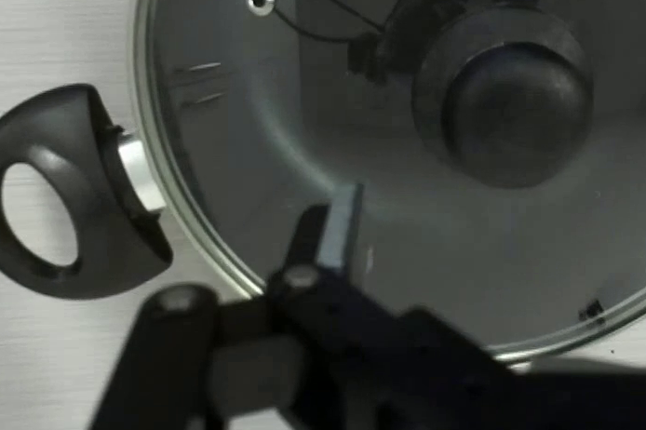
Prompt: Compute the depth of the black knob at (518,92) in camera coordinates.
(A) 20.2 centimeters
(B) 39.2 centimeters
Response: A

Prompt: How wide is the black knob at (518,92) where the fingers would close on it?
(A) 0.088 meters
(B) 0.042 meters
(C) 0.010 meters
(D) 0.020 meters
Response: B

